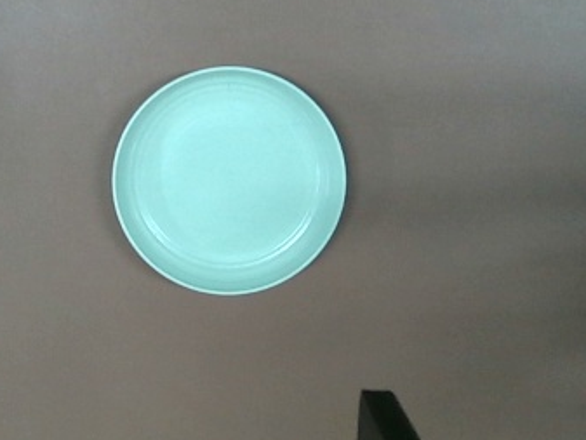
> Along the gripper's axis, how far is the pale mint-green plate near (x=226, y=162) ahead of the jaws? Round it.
Approx. 0.43 metres.
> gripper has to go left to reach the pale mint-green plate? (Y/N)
N.
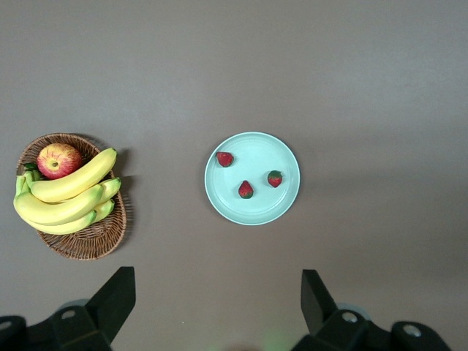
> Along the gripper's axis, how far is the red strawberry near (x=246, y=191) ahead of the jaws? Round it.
Approx. 0.43 metres.
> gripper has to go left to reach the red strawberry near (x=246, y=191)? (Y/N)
N.
